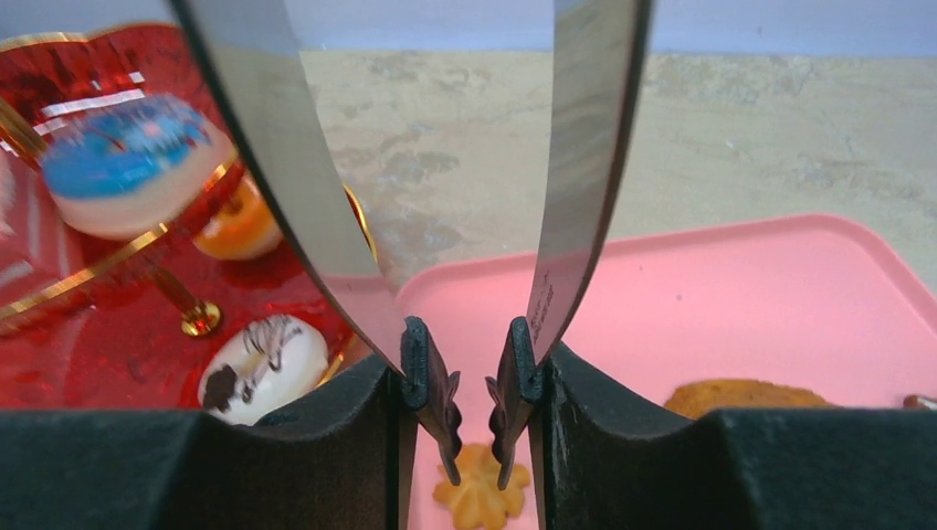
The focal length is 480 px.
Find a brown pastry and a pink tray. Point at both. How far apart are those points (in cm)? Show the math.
Brown pastry: pixel (701, 396), depth ≈ 23.3 cm
Pink tray: pixel (782, 300), depth ≈ 28.4 cm
Difference in the image plane ≈ 8.5 cm
Depth difference = 28.4 − 23.3 = 5.1 cm
Straight-line distance = √(difference in the image plane² + depth difference²) = √(8.5² + 5.1²) = 9.9 cm
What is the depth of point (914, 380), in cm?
24.8
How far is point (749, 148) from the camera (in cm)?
37.5
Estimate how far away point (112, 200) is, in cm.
17.6
